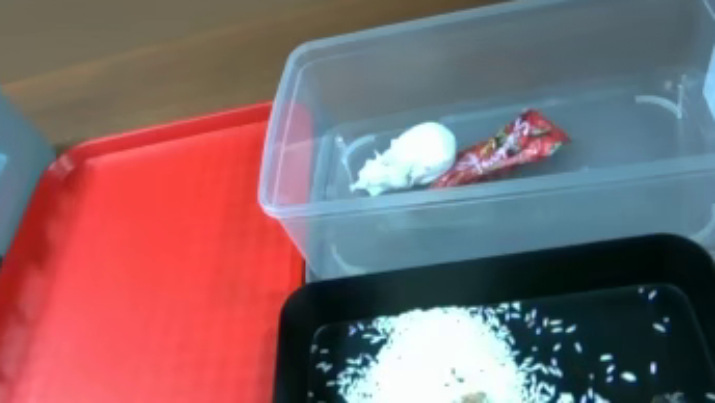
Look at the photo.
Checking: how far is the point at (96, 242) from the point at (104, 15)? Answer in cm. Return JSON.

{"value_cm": 34.4}

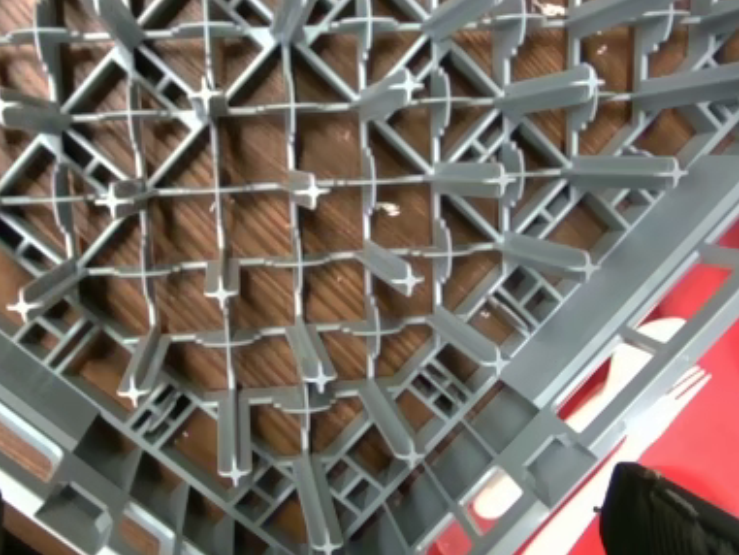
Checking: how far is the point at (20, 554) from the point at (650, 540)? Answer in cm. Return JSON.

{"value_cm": 34.0}

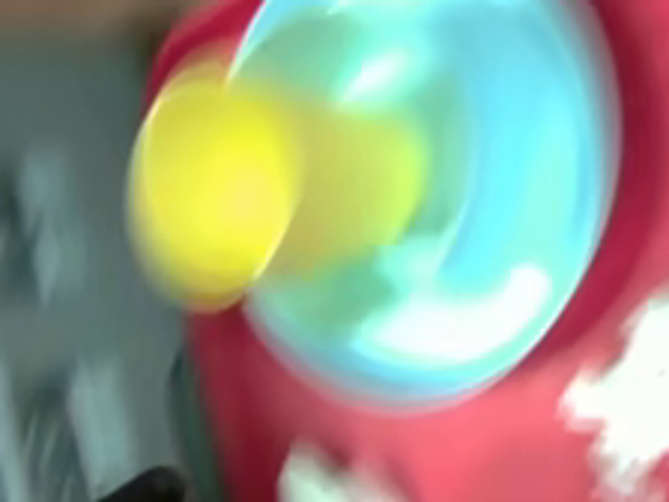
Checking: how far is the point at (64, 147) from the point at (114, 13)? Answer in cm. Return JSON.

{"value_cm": 9.4}

